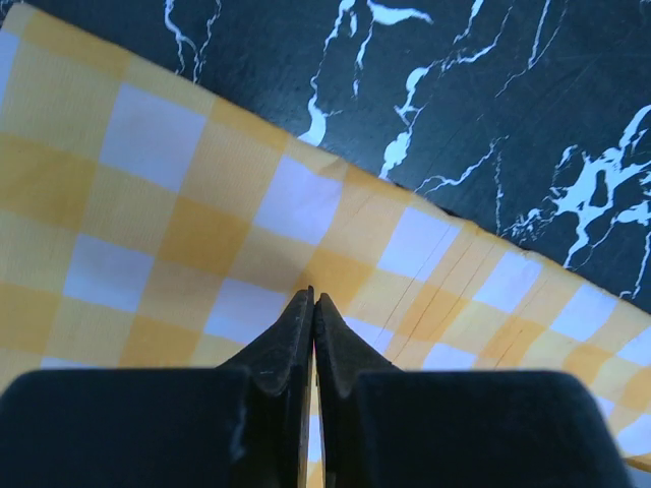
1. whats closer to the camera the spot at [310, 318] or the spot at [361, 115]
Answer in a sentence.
Between the spot at [310, 318] and the spot at [361, 115], the one more in the foreground is the spot at [310, 318].
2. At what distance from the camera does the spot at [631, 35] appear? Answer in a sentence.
The camera is separated from the spot at [631, 35] by 16 cm.
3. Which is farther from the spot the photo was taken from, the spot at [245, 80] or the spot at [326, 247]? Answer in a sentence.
Of the pair the spot at [245, 80] and the spot at [326, 247], the one farther out is the spot at [326, 247].
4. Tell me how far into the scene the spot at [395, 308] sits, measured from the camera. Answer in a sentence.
From the look of it, the spot at [395, 308] is 17 cm from the camera.
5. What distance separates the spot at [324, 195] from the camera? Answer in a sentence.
From the lens, the spot at [324, 195] is about 15 cm away.
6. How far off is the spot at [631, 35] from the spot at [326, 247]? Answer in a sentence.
A straight line from the spot at [326, 247] to the spot at [631, 35] would be 15 cm long.
